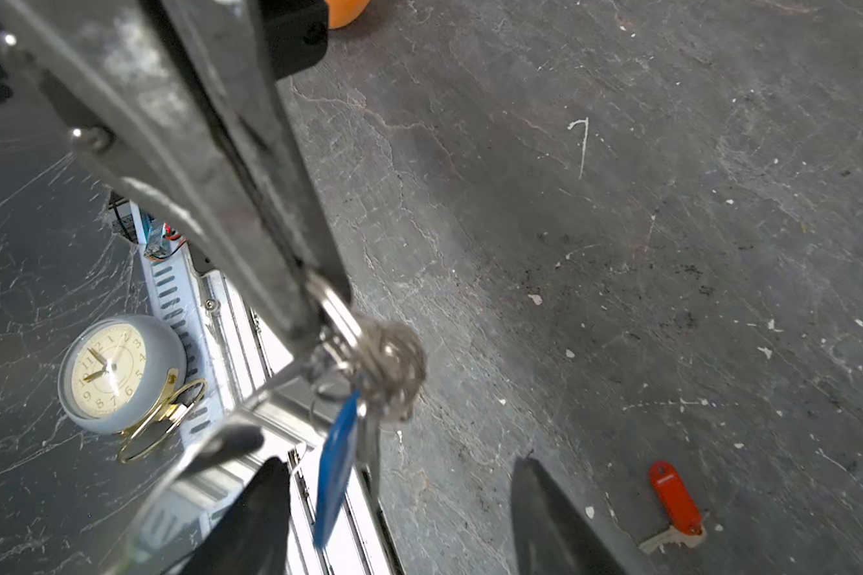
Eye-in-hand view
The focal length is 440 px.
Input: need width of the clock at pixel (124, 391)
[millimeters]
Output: 102
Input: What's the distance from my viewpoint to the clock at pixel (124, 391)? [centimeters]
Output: 33.7
